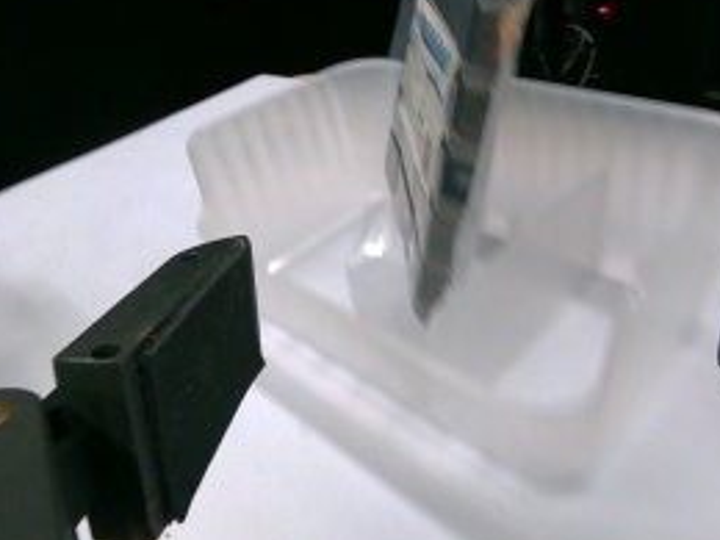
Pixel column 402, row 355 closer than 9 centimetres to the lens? no
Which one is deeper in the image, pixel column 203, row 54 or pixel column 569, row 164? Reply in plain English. Depth comparison of pixel column 569, row 164 and pixel column 203, row 54: the farther is pixel column 203, row 54.
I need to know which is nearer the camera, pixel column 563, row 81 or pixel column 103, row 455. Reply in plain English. Comparing pixel column 563, row 81 with pixel column 103, row 455, the nearer to the camera is pixel column 103, row 455.
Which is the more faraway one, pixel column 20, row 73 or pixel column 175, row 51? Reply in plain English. Out of pixel column 20, row 73 and pixel column 175, row 51, the one further from the camera is pixel column 175, row 51.
